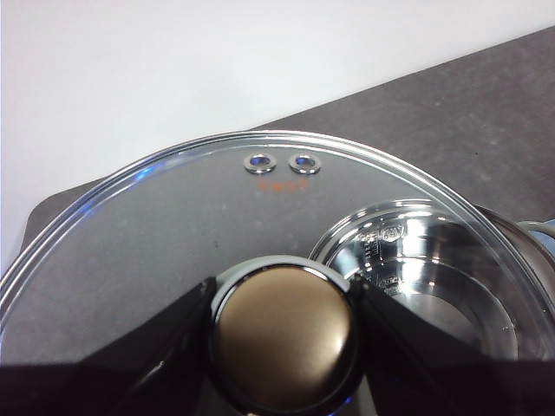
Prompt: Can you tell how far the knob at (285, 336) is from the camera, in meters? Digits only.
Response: 0.103

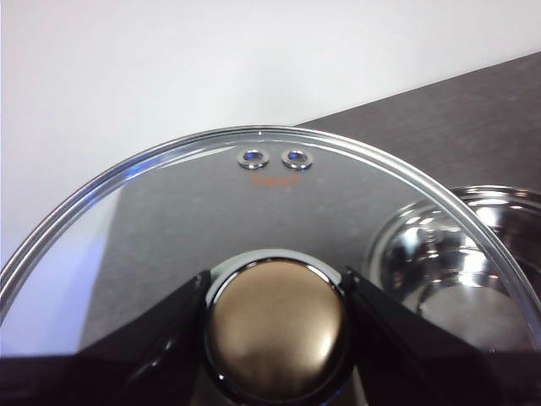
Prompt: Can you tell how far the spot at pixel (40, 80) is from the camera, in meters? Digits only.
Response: 0.701

